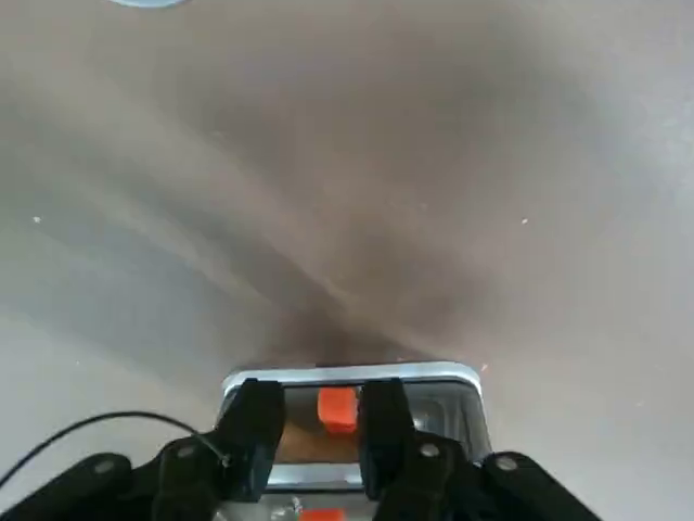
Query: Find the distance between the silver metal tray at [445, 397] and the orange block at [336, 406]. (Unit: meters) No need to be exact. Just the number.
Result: 0.05
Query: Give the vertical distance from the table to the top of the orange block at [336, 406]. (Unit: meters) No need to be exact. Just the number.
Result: 0.03
